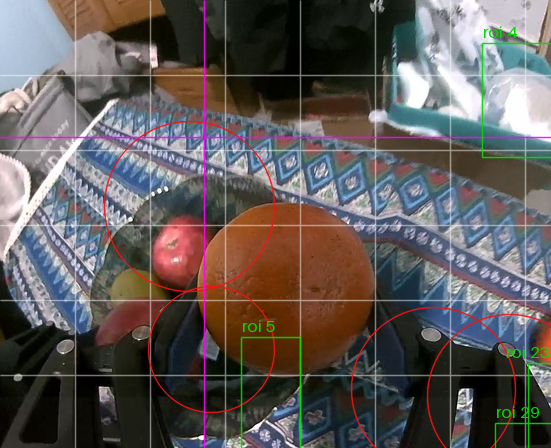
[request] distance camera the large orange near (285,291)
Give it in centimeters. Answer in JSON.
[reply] {"answer_cm": 8.3}
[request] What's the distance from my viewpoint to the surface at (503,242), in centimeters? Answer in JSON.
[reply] {"answer_cm": 19.8}
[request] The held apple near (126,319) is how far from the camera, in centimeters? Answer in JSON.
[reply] {"answer_cm": 14.1}
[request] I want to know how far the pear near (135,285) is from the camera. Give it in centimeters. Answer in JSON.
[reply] {"answer_cm": 22.8}
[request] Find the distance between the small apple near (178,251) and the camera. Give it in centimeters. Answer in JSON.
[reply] {"answer_cm": 23.5}
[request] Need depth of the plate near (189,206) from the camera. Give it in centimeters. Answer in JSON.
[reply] {"answer_cm": 32.1}
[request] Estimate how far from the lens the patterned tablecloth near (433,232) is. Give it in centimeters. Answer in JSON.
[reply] {"answer_cm": 21.3}
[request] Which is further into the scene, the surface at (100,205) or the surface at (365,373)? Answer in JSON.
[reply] {"answer": "surface at (100,205)"}
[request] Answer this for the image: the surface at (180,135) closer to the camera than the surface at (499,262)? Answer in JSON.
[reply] {"answer": false}
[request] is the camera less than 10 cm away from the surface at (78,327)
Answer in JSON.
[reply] {"answer": false}
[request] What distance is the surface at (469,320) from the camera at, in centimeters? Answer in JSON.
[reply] {"answer_cm": 18.6}
